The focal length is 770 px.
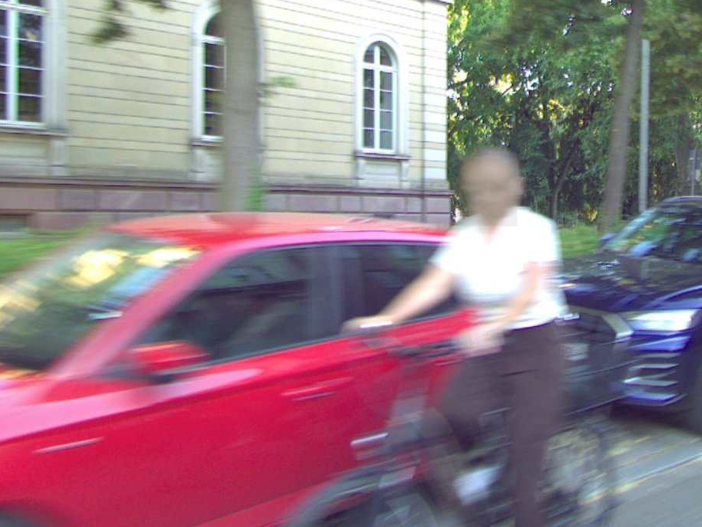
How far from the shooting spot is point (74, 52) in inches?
710

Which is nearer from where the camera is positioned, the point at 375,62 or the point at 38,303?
the point at 38,303

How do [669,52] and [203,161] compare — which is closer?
[669,52]

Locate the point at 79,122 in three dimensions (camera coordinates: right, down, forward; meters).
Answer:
(-6.21, -3.16, 18.18)

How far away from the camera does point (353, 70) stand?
22.6 m

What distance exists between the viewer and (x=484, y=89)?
56191 mm

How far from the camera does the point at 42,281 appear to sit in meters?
3.81

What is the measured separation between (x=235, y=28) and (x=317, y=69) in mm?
14961

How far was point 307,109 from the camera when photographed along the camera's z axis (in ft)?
71.4

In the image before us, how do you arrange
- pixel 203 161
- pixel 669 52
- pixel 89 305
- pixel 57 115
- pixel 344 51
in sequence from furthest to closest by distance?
pixel 344 51
pixel 203 161
pixel 57 115
pixel 669 52
pixel 89 305

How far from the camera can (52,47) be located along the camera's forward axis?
1766 centimetres

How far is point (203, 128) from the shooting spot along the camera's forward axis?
75.1 ft

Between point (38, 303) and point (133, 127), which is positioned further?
point (133, 127)

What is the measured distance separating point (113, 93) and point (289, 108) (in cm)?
484

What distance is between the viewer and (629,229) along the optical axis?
6.94 m

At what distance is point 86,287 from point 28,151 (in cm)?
1583

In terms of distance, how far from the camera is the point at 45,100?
58.7ft

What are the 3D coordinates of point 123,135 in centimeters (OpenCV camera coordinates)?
(-541, -297, 1877)

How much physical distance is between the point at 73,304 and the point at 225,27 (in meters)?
4.67

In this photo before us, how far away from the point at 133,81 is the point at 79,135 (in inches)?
71.7

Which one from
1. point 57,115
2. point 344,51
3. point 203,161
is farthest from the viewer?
point 344,51

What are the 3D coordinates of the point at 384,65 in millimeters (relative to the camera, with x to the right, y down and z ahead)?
(1080, -5936, 23532)

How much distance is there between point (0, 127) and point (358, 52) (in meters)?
10.1
